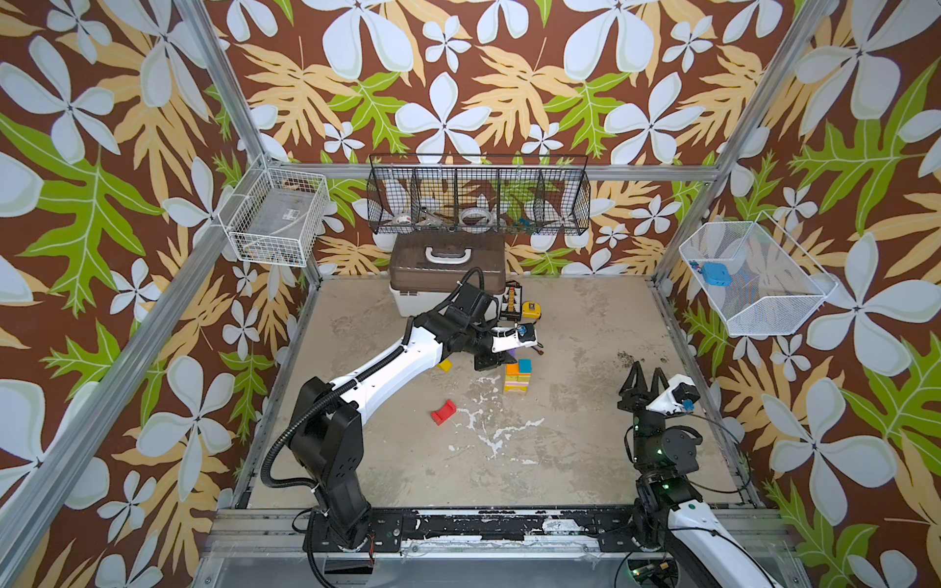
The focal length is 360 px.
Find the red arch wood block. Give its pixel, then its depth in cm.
(440, 417), 89.8 cm
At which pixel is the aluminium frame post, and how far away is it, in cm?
(668, 260), 119.4 cm
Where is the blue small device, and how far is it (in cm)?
(715, 274), 87.4 cm
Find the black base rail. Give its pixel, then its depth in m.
(407, 528), 0.767 m
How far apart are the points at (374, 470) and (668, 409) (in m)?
0.644
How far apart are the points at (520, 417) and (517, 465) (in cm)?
12.0
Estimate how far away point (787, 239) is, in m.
0.755
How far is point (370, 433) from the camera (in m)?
0.895
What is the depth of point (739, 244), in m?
0.887
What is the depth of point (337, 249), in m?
1.176
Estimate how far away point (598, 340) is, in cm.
107.4
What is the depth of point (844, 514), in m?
0.633
